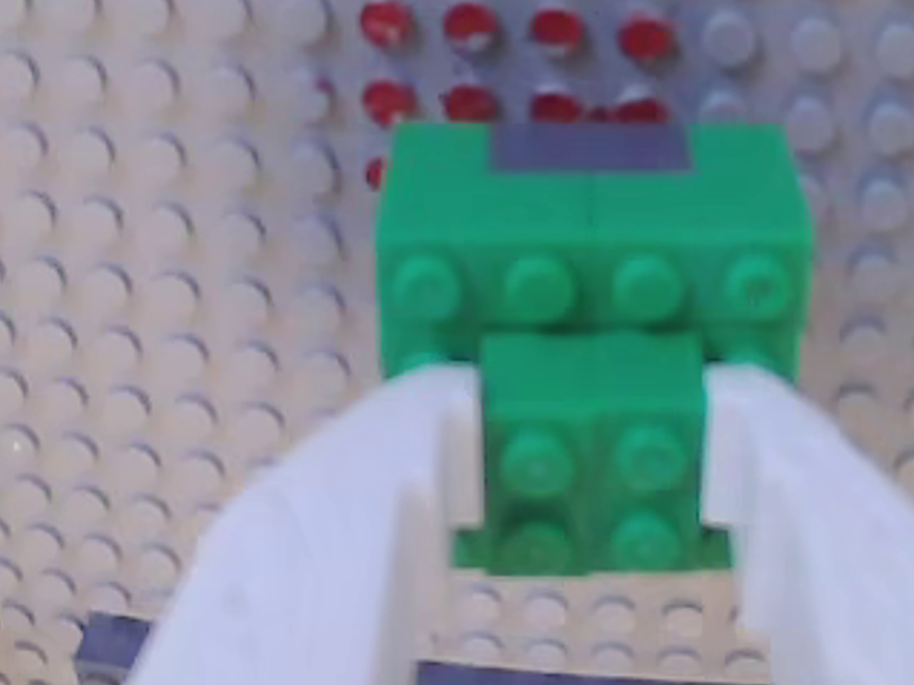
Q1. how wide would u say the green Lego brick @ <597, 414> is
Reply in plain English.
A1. roughly 1.6 centimeters

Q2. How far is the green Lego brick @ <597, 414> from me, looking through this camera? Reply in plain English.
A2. The green Lego brick @ <597, 414> sits about 11.2 centimeters away.

